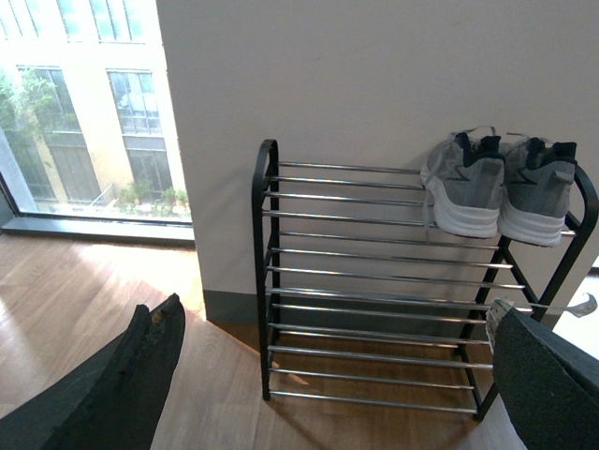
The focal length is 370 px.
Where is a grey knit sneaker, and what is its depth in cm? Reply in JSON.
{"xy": [539, 172], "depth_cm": 46.1}
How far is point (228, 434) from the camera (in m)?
0.761
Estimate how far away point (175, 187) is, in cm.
139.3
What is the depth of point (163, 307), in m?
0.089
